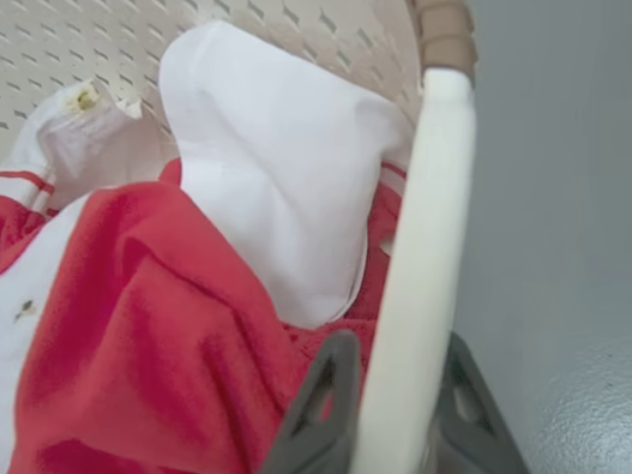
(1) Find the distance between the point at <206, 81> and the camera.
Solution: Roughly 20 cm.
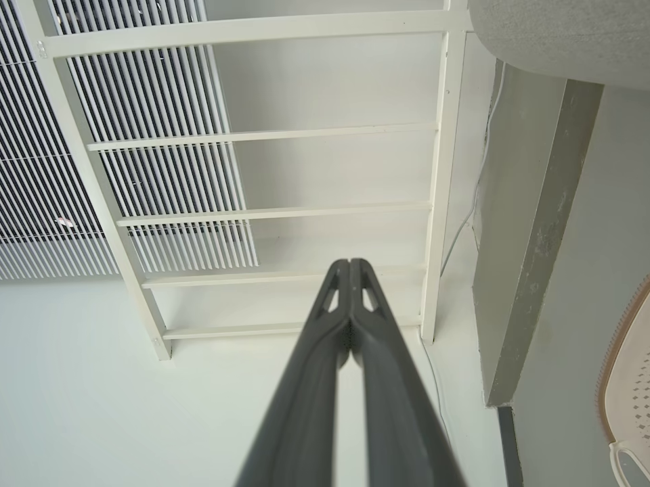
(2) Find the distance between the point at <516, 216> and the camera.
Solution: Roughly 76 cm.
